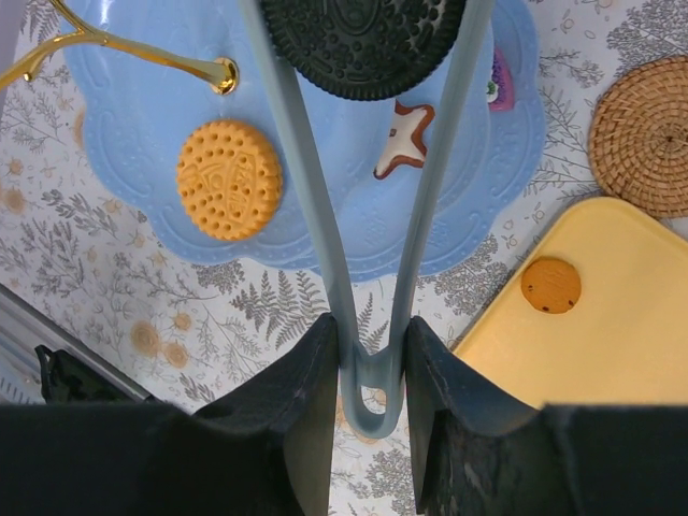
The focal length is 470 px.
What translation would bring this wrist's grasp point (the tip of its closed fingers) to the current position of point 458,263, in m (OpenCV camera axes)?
(0.077, -0.016, 0.198)

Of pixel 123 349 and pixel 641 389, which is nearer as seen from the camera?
pixel 641 389

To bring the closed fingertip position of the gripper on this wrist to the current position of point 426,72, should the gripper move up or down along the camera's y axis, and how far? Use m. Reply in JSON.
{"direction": "up", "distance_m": 0.059}

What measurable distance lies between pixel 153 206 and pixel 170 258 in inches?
10.75

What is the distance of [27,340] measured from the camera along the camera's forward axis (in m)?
0.57

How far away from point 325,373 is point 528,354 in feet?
1.00

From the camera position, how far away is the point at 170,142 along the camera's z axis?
21.0 cm

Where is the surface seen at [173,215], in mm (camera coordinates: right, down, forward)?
(-76, -19, 214)

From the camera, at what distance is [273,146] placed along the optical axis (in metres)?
0.18

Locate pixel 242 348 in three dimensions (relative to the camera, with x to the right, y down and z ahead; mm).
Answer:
(-99, 89, 462)

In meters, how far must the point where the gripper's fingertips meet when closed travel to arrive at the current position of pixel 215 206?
0.09

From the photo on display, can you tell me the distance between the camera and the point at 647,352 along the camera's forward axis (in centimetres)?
32.7

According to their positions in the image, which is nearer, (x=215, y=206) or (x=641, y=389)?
(x=215, y=206)

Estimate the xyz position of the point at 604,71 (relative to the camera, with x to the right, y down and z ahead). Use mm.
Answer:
(181, -130, 311)

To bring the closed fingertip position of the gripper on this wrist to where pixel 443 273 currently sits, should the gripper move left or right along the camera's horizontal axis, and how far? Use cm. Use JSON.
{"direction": "right", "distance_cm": 7.2}

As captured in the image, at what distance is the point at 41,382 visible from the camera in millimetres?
564

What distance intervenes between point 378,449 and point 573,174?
29.1 cm

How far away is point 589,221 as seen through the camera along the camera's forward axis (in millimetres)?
325

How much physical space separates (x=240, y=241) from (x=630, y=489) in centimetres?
18.3

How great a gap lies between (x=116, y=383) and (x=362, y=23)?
1.762ft

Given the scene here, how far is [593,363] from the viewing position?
0.34 metres

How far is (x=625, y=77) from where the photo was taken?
0.30 m

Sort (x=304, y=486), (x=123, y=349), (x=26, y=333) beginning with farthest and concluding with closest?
1. (x=26, y=333)
2. (x=123, y=349)
3. (x=304, y=486)

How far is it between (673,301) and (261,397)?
0.34m

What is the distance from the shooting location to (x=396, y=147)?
0.852 ft

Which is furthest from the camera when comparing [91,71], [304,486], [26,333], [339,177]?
[26,333]

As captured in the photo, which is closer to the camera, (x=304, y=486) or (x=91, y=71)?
(x=304, y=486)
